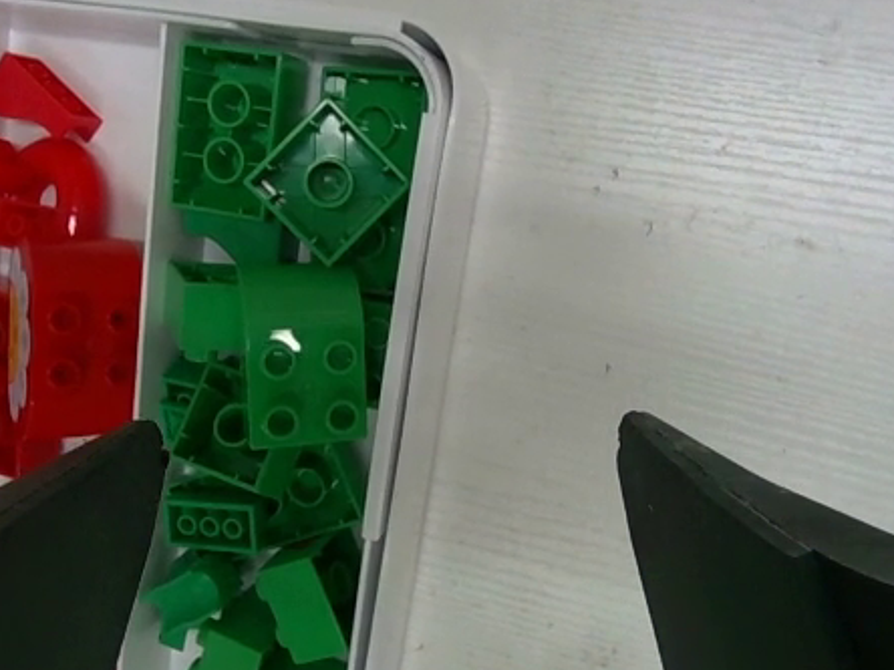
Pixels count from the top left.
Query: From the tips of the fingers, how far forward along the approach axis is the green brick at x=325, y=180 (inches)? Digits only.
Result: 3.5
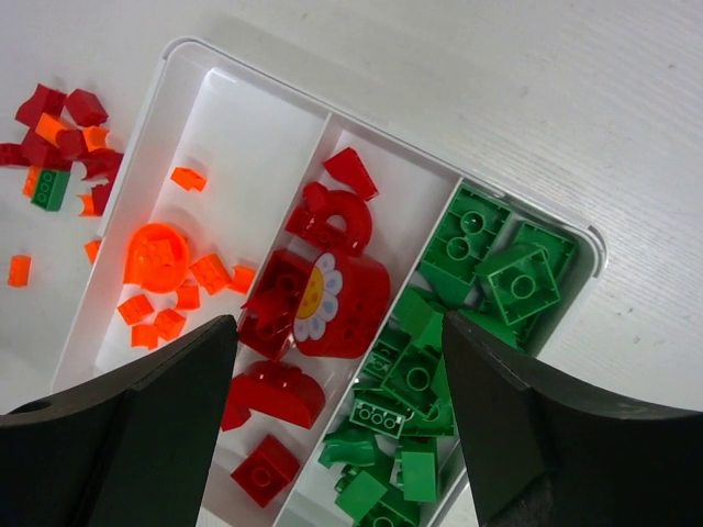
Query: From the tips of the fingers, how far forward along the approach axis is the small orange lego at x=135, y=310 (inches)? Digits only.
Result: 3.6
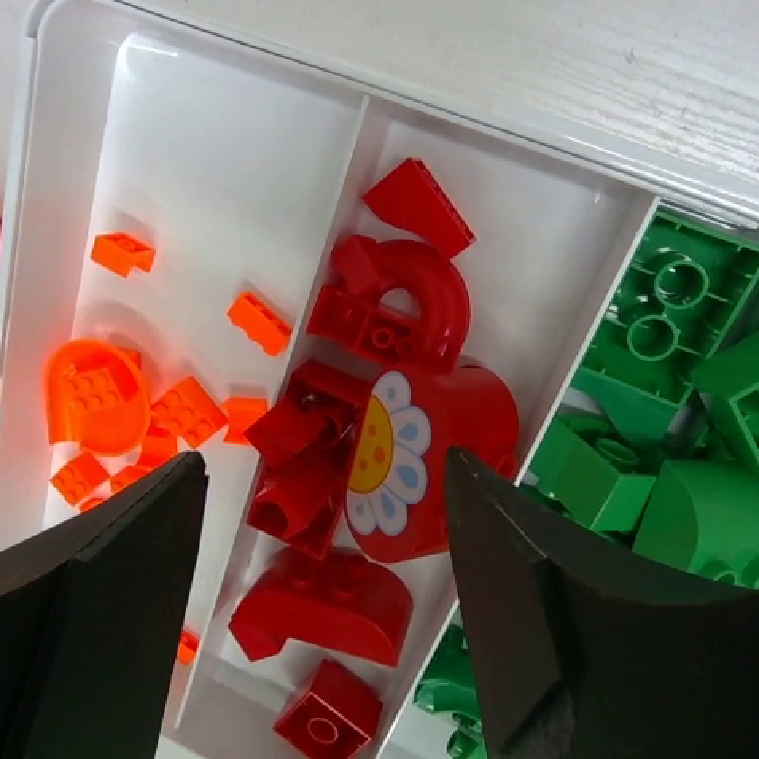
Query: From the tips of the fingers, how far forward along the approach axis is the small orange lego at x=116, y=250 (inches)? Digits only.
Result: 3.9
